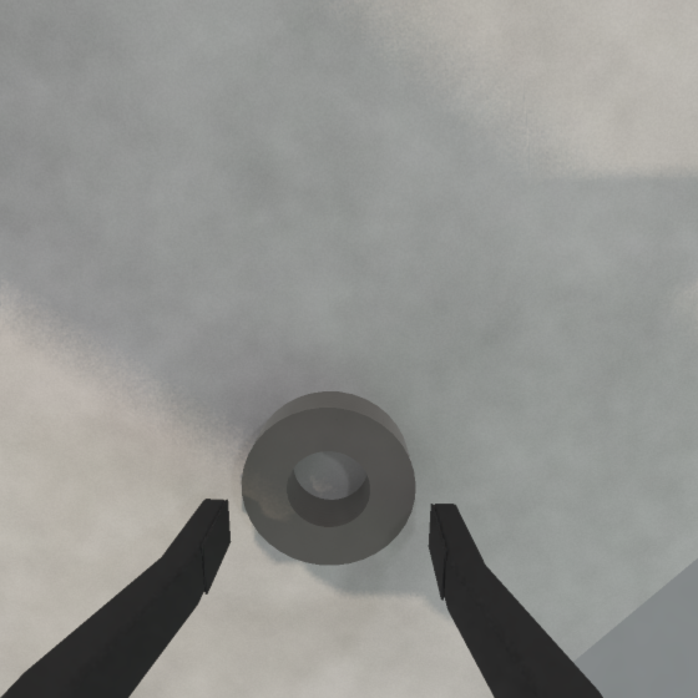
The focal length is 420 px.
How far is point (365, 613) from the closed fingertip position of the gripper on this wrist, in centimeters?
7.2

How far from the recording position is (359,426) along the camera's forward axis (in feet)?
0.508

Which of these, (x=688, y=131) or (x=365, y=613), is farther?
(x=365, y=613)

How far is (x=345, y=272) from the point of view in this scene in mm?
162

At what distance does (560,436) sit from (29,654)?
0.266m

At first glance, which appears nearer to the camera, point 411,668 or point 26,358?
point 26,358

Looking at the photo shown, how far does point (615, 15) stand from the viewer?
5.62 inches

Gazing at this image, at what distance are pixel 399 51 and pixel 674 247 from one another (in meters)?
0.125

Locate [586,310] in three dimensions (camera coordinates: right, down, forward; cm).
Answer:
(9.3, -1.5, 16.4)

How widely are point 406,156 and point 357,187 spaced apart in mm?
21

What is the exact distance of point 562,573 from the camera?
0.190 m

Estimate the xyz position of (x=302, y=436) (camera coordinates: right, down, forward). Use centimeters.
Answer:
(-1.7, 3.3, 15.6)

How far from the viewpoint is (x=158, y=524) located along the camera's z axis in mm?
185

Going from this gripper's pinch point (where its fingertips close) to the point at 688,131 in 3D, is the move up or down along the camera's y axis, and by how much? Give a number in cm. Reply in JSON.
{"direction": "up", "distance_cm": 14.2}

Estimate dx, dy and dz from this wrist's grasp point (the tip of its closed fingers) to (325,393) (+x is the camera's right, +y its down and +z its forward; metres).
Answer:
(-0.002, -0.047, 0.013)

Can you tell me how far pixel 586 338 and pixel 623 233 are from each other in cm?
4.1

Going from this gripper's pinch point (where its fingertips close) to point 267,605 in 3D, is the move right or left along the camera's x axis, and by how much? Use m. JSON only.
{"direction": "left", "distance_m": 0.030}

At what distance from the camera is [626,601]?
0.193 metres

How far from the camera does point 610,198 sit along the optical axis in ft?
0.510

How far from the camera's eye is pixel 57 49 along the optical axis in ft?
0.479

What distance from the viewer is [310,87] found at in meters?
0.148

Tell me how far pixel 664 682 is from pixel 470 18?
1.599m

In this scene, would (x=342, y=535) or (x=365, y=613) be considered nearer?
(x=342, y=535)

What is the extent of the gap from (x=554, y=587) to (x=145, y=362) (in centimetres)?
20.5

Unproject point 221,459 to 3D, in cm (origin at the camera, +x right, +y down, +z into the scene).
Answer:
(-5.4, 4.7, 17.9)
